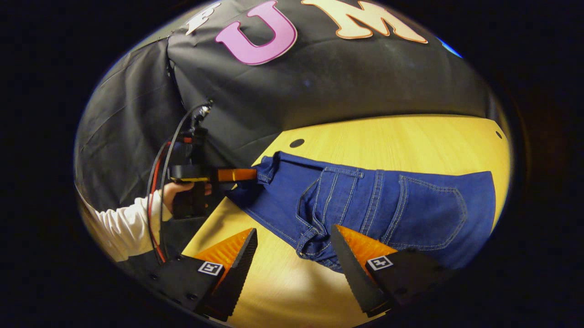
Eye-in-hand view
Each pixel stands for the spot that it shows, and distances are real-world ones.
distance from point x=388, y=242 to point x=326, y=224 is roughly 97 mm
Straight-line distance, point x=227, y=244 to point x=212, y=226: 282 mm.
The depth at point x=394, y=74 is 282 mm.
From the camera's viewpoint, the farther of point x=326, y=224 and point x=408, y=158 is point x=408, y=158.
